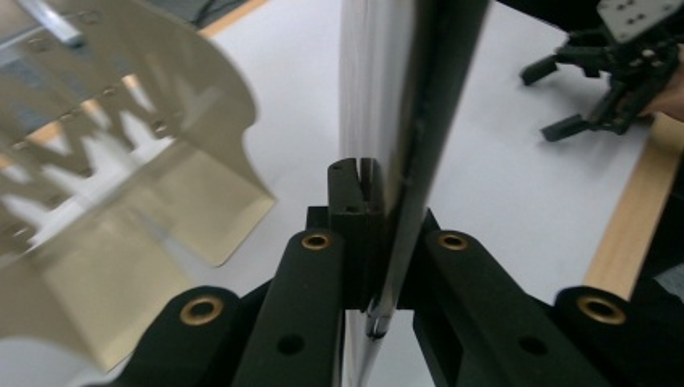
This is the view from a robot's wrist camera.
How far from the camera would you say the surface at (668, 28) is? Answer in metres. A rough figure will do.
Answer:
0.31 metres
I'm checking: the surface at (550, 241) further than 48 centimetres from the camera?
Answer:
no
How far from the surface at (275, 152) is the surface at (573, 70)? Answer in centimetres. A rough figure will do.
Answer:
40 centimetres
